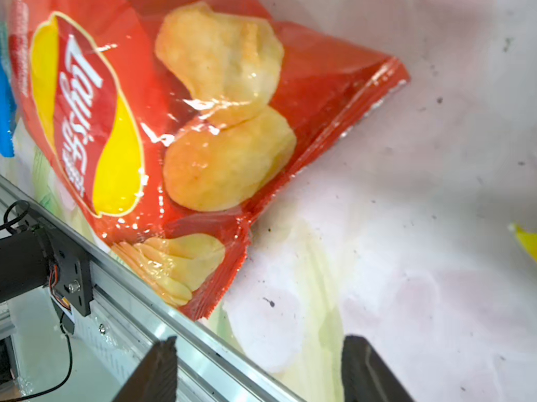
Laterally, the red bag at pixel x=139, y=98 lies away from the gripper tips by 40 mm left.
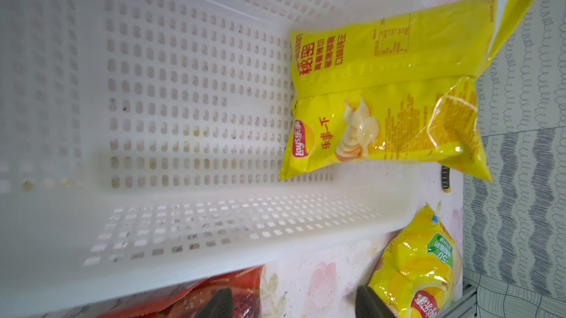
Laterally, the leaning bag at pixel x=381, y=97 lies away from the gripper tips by 78 mm right.
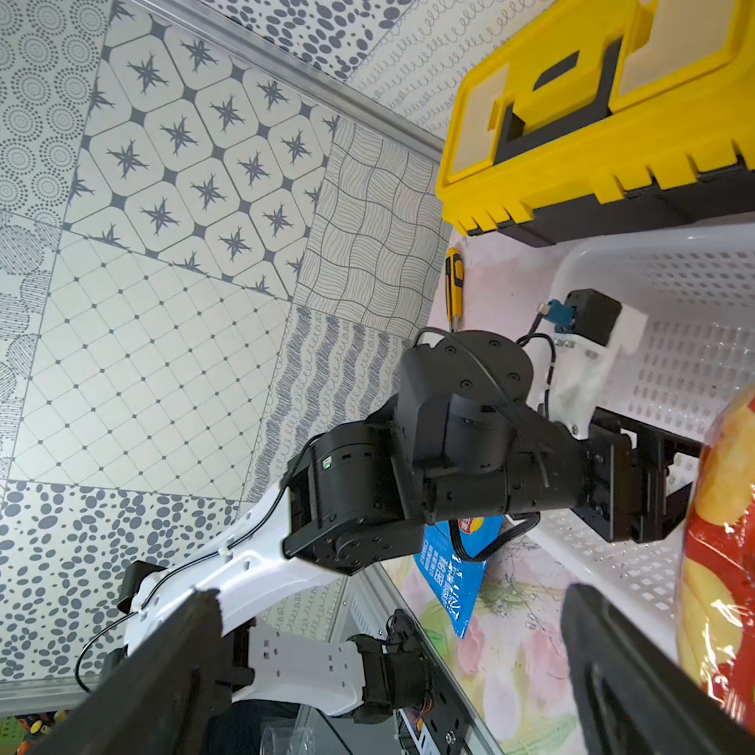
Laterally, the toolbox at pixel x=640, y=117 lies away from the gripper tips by 170 mm right.
